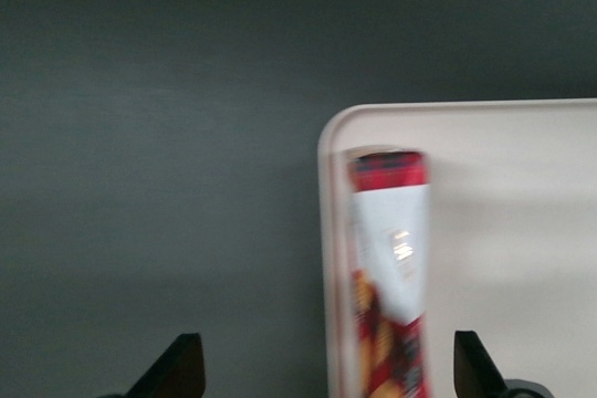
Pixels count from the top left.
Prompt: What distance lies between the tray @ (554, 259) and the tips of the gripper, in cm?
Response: approx 25.0 centimeters

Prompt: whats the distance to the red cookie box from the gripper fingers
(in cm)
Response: approx 8.2 centimeters

